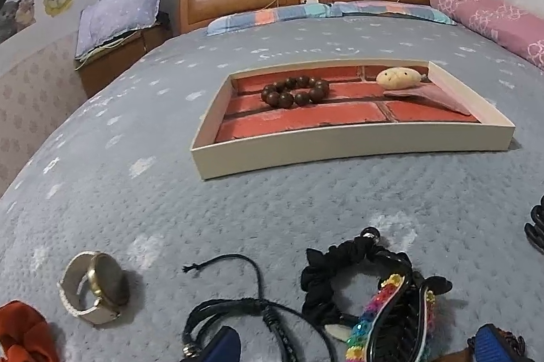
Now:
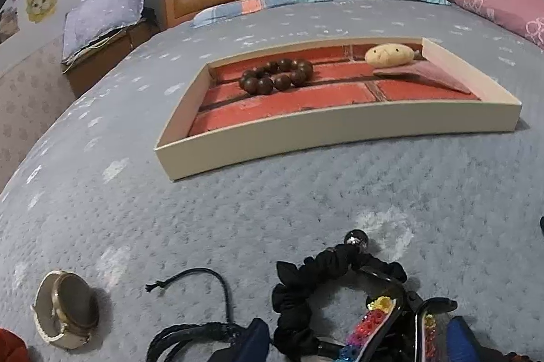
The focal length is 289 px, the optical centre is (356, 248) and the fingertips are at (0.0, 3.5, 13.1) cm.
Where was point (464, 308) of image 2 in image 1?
[458, 293]
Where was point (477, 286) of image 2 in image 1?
[469, 276]
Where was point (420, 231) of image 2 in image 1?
[422, 231]
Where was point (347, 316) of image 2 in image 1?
[362, 295]
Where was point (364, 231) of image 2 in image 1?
[377, 229]
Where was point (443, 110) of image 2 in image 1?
[445, 131]
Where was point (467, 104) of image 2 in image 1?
[466, 126]
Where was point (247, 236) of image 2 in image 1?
[276, 230]
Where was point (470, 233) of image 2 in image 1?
[464, 235]
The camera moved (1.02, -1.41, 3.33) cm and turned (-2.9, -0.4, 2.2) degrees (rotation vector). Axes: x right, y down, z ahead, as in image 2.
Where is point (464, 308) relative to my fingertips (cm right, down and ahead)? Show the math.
Match in image 1: (458, 293)
Lens distortion: small
With the camera's turn undone = (458, 293) rotated by (2.9, 0.4, -2.2) degrees = (461, 274)
Parallax in y = 274 - 308 = -34 px
Pixels from centre = 274 - 248 = 26 px
Depth = (focal length * move down - pixels from centre * move ahead) / parallax = (289 * (-1.41) - 26 * 3.33) / (-34) = (-407.49 - 86.58) / (-34) = -494.07 / (-34) = 14.5 cm
Right of the camera ~ 5.8 cm
Down from the camera ~ 3.2 cm
From the fingertips = (right, down, depth) - fingertips = (5.8, 3.2, 14.5) - (0.0, 3.5, 13.1) = (5.8, -0.3, 1.4) cm
Between the fingers? no
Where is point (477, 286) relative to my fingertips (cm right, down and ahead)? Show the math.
Match in image 1: (469, 276)
Lens distortion: small
With the camera's turn undone = (469, 276) rotated by (2.9, 0.4, -2.2) degrees = (472, 257)
Parallax in y = 257 - 286 = -29 px
Pixels from centre = 257 - 248 = 9 px
Depth = (focal length * move down - pixels from centre * move ahead) / parallax = (289 * (-1.41) - 9 * 3.33) / (-29) = (-407.49 - 29.97) / (-29) = -437.46 / (-29) = 15.1 cm
Right of the camera ~ 6.8 cm
Down from the camera ~ 2.2 cm
From the fingertips = (right, down, depth) - fingertips = (6.8, 2.2, 15.1) - (0.0, 3.5, 13.1) = (6.8, -1.3, 2.0) cm
Between the fingers? no
